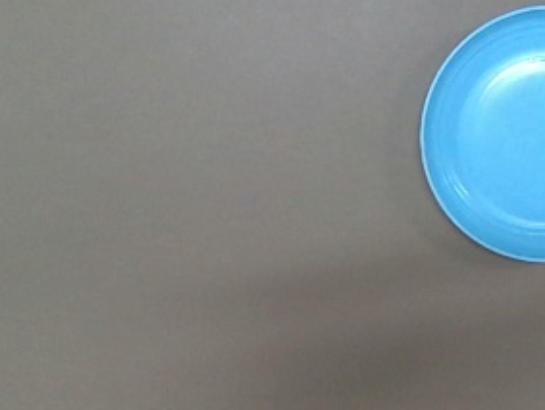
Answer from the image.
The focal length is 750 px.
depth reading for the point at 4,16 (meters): 0.631
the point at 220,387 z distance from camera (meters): 0.649
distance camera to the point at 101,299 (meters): 0.655
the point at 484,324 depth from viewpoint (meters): 0.600
